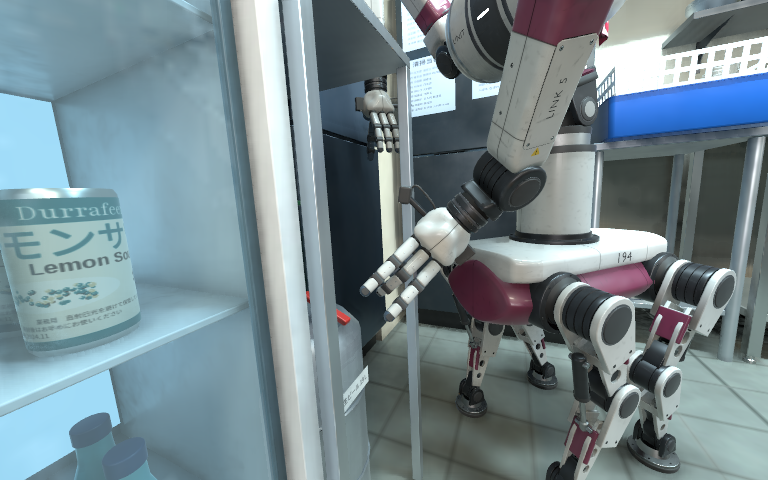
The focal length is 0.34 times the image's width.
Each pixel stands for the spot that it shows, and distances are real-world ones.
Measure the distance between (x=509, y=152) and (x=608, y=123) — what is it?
3.289 feet

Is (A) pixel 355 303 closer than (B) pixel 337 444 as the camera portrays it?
No

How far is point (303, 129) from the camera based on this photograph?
0.952 ft

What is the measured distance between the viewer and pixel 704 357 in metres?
1.10

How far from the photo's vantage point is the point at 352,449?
20.90 inches

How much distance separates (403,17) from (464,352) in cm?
149.5

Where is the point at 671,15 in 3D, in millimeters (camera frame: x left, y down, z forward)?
(-1406, -1098, 1376)

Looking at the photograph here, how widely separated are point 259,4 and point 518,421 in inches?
42.76

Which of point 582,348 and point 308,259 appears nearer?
point 308,259

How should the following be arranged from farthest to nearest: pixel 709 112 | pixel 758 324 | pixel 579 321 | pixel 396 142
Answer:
pixel 758 324, pixel 709 112, pixel 396 142, pixel 579 321

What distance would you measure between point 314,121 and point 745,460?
1.23m

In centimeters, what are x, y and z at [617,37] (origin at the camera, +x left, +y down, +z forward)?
(-122.0, -105.8, 146.9)

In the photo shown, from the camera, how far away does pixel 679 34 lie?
1271 mm

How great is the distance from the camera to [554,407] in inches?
34.96

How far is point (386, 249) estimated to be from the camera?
1.38 meters

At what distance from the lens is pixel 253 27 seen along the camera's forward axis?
0.831 ft

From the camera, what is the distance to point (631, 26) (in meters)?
1.44

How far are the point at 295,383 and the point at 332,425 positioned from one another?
8.5 centimetres

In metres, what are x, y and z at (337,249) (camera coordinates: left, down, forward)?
(0.152, 0.031, 0.919)

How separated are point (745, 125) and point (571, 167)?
2.666 ft

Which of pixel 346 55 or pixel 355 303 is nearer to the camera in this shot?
pixel 346 55

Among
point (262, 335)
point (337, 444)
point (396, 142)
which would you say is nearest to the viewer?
point (262, 335)

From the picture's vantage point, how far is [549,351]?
3.918 ft
